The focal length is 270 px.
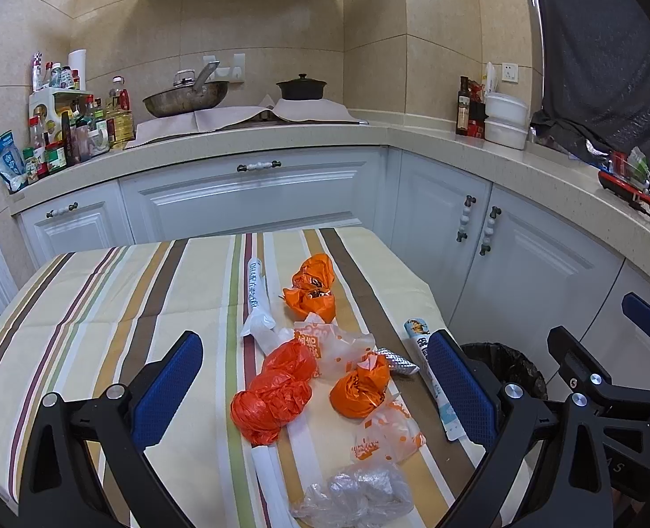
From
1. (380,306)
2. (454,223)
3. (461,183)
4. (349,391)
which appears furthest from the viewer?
(454,223)

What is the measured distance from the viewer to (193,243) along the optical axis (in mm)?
468

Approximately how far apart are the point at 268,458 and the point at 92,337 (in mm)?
278

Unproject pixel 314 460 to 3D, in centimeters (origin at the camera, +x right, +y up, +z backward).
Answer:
(-0.7, -15.5, -17.5)

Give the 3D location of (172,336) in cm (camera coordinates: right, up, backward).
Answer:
(-17.7, -8.6, -27.7)

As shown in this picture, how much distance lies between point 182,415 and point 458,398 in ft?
0.75

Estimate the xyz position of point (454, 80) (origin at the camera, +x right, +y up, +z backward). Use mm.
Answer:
(522, 723, -821)

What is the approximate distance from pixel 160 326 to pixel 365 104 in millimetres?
1127

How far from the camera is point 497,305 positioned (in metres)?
0.55

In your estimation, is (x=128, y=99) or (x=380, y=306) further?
(x=128, y=99)

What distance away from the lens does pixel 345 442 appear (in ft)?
0.63

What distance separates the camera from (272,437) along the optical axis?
0.18 meters

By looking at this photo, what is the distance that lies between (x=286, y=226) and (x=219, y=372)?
23.75 inches

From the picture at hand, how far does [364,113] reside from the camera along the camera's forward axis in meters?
1.04

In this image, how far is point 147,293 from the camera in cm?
34.0

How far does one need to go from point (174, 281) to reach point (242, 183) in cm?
40.6

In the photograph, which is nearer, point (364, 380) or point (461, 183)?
point (364, 380)

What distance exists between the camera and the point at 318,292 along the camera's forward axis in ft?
0.98

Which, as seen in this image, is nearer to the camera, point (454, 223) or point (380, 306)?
point (380, 306)

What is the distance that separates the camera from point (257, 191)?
715 millimetres

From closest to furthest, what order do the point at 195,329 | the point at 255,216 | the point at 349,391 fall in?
the point at 349,391 → the point at 195,329 → the point at 255,216

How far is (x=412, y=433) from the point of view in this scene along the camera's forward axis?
6.86 inches

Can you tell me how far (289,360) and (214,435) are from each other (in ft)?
0.32
